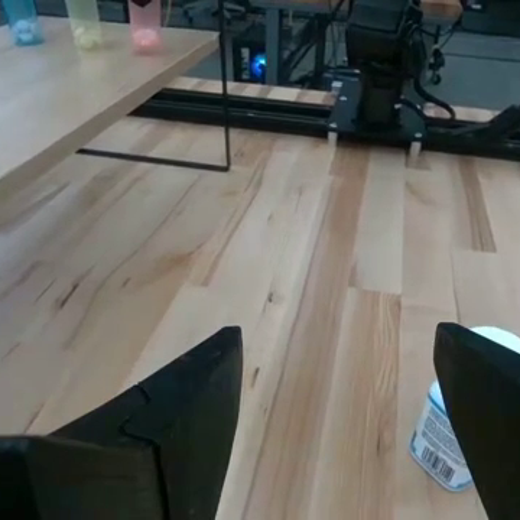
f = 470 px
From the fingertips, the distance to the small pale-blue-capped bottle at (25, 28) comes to 0.414m.
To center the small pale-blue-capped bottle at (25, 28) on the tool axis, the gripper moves 0.232m to the left and 0.108m up.
